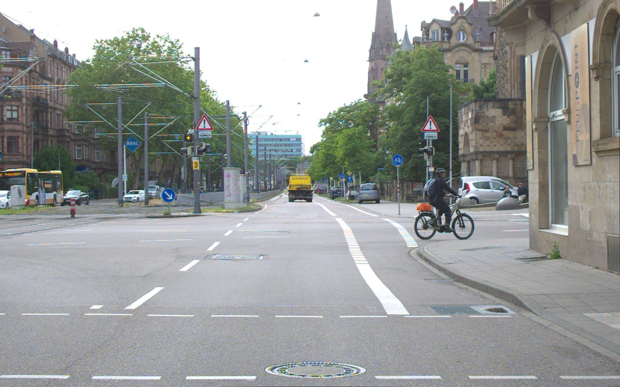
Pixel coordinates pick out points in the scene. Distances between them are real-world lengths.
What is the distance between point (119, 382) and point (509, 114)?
65.7 m

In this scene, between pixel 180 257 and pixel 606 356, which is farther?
pixel 180 257

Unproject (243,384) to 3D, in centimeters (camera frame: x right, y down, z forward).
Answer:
(-47, 144, 822)

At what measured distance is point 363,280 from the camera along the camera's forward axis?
58.4 ft

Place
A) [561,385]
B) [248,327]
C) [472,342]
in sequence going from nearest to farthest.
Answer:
[561,385], [472,342], [248,327]

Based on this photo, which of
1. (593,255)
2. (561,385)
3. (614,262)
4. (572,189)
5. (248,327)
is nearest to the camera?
(561,385)

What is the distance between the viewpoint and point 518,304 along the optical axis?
13911mm

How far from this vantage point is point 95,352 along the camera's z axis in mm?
9498

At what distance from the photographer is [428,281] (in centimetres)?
1797

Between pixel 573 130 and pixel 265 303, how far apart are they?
31.1 ft

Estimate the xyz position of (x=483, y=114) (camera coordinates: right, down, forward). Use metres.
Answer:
(11.41, -4.86, 71.94)

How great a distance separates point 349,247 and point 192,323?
47.1ft

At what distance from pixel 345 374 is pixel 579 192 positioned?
10.9 meters

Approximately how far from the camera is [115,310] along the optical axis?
12.8 m

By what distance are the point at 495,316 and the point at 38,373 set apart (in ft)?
18.7

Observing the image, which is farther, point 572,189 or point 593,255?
point 572,189

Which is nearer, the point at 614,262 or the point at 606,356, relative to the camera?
the point at 606,356

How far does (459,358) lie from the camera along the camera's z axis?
30.5 ft

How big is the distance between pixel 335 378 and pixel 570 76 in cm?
1360

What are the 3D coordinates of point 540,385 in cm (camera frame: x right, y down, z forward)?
(170, 143, 809)

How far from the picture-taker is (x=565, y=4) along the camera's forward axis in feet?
63.3

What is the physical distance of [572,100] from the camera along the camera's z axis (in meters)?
19.8

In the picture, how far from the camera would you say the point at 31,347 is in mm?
9776
